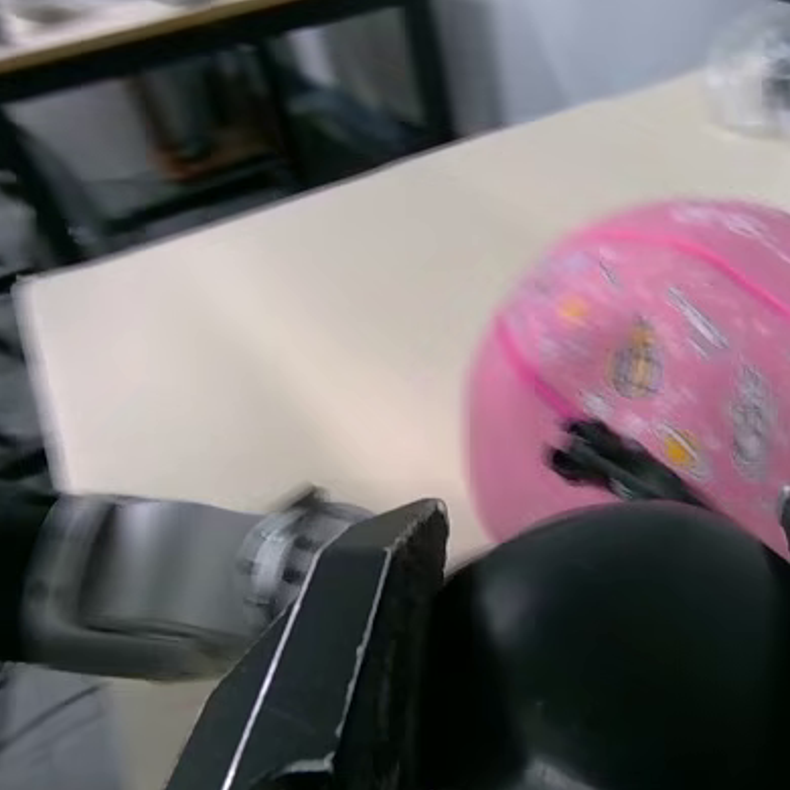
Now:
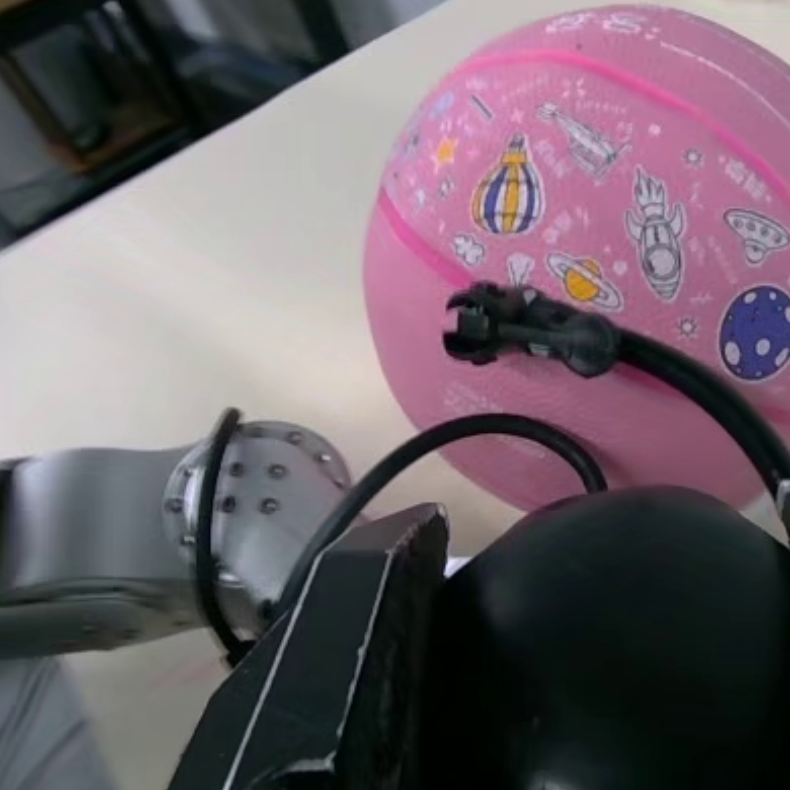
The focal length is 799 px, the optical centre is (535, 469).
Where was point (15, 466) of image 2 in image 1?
[119, 502]
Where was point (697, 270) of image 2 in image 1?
[781, 457]
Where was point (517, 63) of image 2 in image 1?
[648, 242]
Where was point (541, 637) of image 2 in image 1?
on the gripper
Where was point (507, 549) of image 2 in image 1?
on the gripper
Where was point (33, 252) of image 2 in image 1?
[137, 268]
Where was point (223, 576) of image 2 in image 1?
hidden
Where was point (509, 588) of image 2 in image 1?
on the gripper
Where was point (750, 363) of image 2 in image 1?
out of view
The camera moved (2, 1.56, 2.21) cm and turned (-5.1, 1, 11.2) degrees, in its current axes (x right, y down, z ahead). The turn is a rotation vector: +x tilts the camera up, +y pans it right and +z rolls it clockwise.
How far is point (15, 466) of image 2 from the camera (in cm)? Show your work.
In image 1: (119, 502)
Lens distortion: too large to triangulate
Estimated depth ≈ 24.5 cm
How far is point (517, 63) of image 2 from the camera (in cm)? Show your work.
In image 1: (648, 242)
Lens distortion: small
Without the rotation = (648, 242) rotated by (5.1, -1, -11.2) degrees = (583, 147)
Disparity in y = 147 − 63 = 84 px
Pixels from centre = 147 − 469 = -322 px
Depth = (focal length × move down − pixels from centre × move ahead) ÷ disparity = (799 × 1.56 − (-322) × 2.21) ÷ 84 = (1246.44 − (-711.62)) ÷ 84 = 1958.06 ÷ 84 = 23.3 cm
